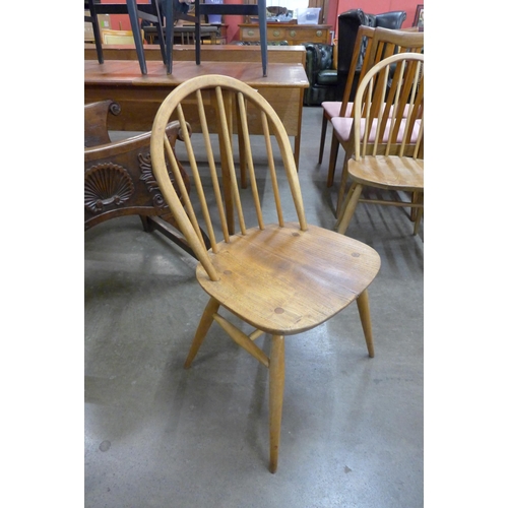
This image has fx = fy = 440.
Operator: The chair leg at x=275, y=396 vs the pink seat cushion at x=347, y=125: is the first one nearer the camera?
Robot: yes
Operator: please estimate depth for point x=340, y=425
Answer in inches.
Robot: About 49.4 inches from the camera.
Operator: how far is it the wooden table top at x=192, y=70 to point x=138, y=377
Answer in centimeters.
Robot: roughly 132.6 centimeters
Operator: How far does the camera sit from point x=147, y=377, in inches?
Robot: Its depth is about 54.1 inches.
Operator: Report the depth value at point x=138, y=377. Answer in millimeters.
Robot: Around 1375 millimeters.
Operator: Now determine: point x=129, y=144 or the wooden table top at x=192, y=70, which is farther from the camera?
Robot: That would be the wooden table top at x=192, y=70.
